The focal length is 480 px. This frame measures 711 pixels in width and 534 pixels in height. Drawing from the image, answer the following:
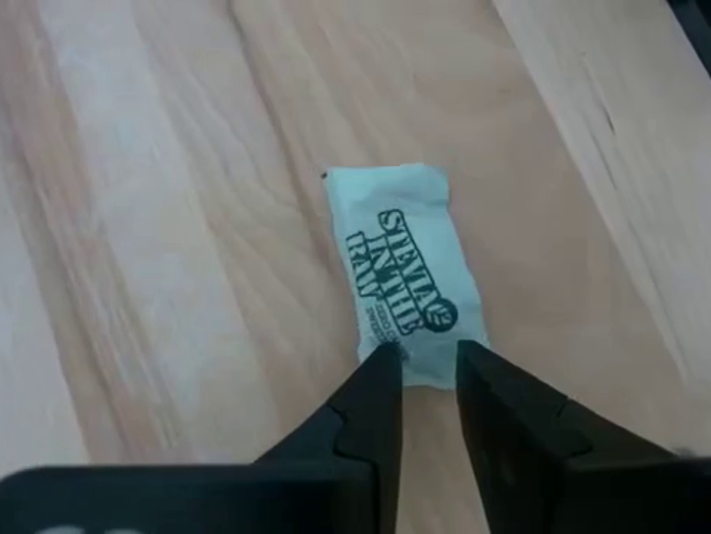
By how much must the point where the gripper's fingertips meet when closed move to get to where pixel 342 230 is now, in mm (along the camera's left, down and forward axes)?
(19, -29, 12)

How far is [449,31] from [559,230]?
0.063 m

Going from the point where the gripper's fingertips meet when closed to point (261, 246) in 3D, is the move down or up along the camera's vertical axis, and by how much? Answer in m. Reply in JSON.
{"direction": "up", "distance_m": 0.025}

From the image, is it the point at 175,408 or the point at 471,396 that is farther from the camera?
the point at 175,408

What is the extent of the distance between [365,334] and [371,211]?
31 mm

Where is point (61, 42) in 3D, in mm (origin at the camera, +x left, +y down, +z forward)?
(83, -64, 140)

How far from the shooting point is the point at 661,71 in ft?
0.417

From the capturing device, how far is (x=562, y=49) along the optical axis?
0.130 m

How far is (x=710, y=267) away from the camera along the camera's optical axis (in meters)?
0.117

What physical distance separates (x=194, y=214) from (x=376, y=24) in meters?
0.073

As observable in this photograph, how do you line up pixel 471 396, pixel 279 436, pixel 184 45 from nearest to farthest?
pixel 471 396 → pixel 279 436 → pixel 184 45

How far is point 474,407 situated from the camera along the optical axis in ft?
0.285

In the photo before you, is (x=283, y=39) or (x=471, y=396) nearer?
(x=471, y=396)

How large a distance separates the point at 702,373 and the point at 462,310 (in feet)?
0.203

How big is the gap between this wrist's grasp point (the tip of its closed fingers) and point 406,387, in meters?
0.012

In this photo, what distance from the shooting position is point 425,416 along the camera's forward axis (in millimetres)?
114

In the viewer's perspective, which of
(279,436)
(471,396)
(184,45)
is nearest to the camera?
(471,396)

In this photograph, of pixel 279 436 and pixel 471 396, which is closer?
pixel 471 396

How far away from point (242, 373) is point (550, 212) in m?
0.088

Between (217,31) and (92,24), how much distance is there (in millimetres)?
36

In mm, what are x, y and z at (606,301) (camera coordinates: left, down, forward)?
(-63, 9, 117)

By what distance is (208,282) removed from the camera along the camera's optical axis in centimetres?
12.5

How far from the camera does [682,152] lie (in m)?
0.123

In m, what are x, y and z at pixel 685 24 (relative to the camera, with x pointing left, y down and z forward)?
(-0.092, -0.068, 0.129)

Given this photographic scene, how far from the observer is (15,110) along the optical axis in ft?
0.449

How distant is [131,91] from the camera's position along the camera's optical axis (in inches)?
5.34

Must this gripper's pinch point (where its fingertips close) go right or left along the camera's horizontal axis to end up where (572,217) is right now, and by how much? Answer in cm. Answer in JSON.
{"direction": "right", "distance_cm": 4.1}
